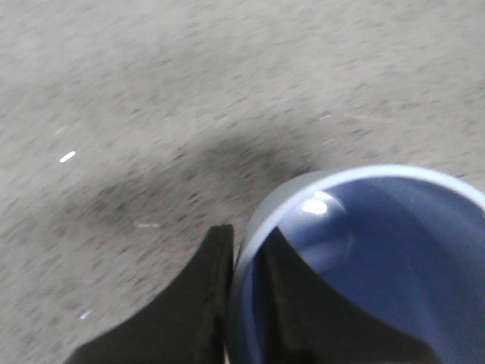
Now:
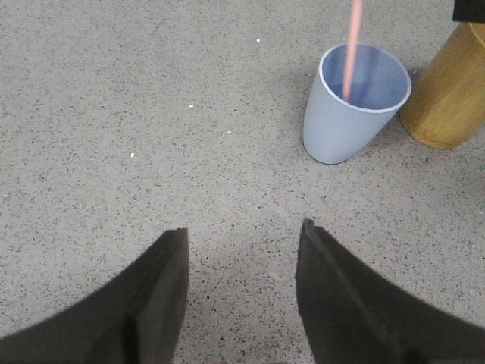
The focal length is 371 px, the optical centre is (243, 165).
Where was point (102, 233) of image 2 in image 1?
out of view
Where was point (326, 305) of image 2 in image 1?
on the gripper
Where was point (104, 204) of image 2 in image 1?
out of view
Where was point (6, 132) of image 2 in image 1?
out of view
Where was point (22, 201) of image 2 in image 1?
out of view
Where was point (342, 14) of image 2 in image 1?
out of view
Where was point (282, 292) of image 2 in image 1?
out of view
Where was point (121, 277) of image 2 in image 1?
on the gripper
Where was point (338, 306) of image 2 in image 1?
on the gripper
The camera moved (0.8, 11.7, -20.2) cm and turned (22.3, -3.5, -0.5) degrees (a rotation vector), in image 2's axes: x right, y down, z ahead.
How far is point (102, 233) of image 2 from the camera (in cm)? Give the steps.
Match in image 1: out of view, so can't triangulate
Depth by eye ≈ 32.8 cm
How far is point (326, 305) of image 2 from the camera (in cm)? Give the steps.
Match in image 1: it moves with the camera, so can't triangulate
Depth by eye ≈ 9.2 cm
